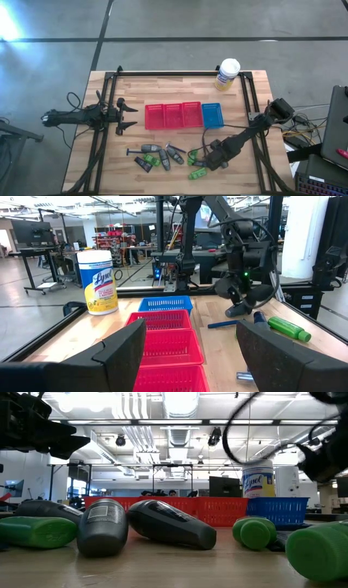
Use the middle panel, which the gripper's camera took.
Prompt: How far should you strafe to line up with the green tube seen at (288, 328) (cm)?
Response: 24.0 cm right

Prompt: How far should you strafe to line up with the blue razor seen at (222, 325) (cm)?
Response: 9.8 cm right

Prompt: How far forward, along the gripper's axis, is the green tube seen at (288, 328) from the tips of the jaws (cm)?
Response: 24.4 cm

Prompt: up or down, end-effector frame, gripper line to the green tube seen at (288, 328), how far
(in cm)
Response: 14.5 cm down

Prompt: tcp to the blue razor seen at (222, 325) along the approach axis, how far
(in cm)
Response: 26.6 cm

